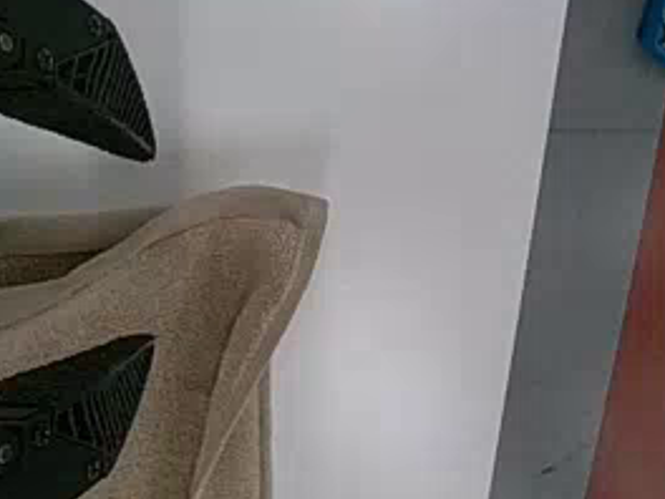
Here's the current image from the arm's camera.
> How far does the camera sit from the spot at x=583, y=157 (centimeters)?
The camera is 160.4 centimeters from the spot at x=583, y=157.
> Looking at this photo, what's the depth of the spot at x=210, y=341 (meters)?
Its depth is about 0.248 meters.
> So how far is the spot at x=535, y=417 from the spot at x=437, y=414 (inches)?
Straight line: 66.2 inches.
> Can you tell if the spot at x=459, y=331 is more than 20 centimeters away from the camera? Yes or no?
yes
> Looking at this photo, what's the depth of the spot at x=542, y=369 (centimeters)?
179.5 centimeters from the camera.
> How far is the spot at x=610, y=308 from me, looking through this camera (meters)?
The camera is 1.919 meters from the spot at x=610, y=308.
